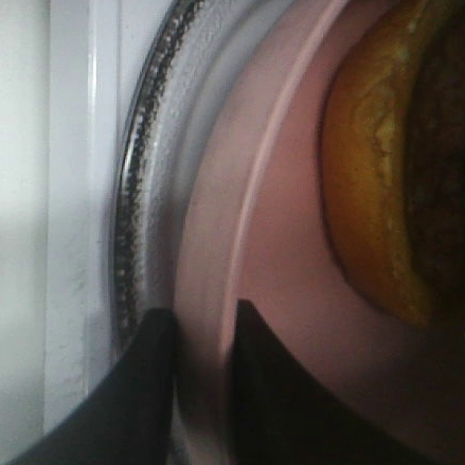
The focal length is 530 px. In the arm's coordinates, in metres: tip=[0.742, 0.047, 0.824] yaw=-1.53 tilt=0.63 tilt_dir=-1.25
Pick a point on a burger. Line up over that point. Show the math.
Burger: pixel (446, 103)
Going straight down, the gripper lands at: (130, 305)
Error right in the picture ≈ 0.073 m
Error up in the picture ≈ 0.054 m
Picture right, in the arm's axes = (cos(yaw), sin(yaw)) = (cos(-1.53), sin(-1.53)) = (0.041, -0.999)
Picture up, in the arm's axes = (-sin(yaw), cos(yaw)) = (0.999, 0.041)
Move = error right × picture right + error up × picture up = 0.073 × (0.041, -0.999) + 0.054 × (0.999, 0.041) = (0.057, -0.071) m
Goal = tip + move = (0.742, 0.047) + (0.057, -0.071) = (0.799, -0.024) m
Distance to move = √(0.057² + (-0.071)²) = 0.091 m
Already lined up (within 0.02 m)? 0.091 ≥ 0.02, so no
